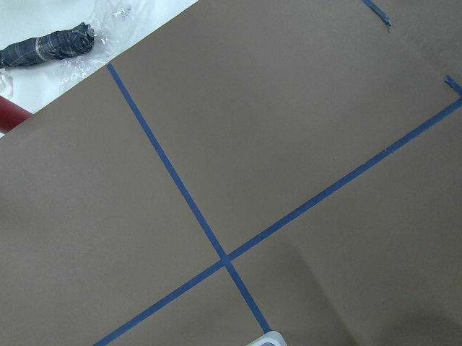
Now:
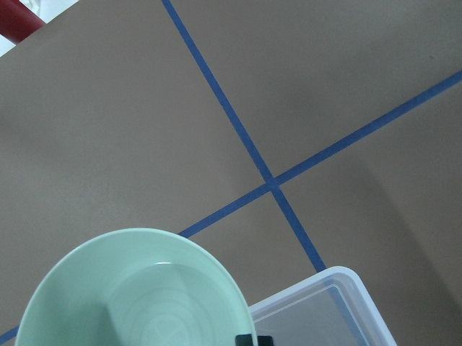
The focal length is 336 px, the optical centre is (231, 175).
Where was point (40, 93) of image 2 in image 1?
[30, 180]
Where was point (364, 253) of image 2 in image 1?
[292, 312]
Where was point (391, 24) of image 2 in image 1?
[308, 135]
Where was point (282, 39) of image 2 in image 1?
[230, 143]
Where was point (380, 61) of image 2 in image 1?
[300, 165]
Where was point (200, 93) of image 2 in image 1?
[167, 185]
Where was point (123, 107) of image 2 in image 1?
[105, 195]
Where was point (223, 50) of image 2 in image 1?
[184, 150]
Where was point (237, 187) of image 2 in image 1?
[199, 263]
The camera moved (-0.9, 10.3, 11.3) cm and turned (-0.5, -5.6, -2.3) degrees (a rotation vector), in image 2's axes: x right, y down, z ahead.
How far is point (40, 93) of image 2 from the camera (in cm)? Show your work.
Same point in image 1: (30, 180)
Lens distortion: small
Corrected for the turn = (30, 180) rotated by (0.5, 5.6, 2.3) degrees = (72, 170)
Shift in y = 170 − 93 = 77 px
Pixels from centre = 170 − 175 = -5 px
Depth = (focal length × move down − pixels from centre × move ahead) ÷ shift = (336 × 10.3 − (-5) × 11.3) ÷ 77 = (3460.8 − (-56.5)) ÷ 77 = 3517.3 ÷ 77 = 45.7 cm
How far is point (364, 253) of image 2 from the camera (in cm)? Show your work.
Same point in image 1: (292, 312)
Lens distortion: small
Corrected for the turn = (292, 312) rotated by (0.5, 5.6, 2.3) degrees = (321, 315)
Shift in y = 315 − 253 = 62 px
Pixels from centre = 315 − 175 = 140 px
Depth = (focal length × move down − pixels from centre × move ahead) ÷ shift = (336 × 10.3 − 140 × 11.3) ÷ 62 = (3460.8 − 1582) ÷ 62 = 1878.8 ÷ 62 = 30.3 cm
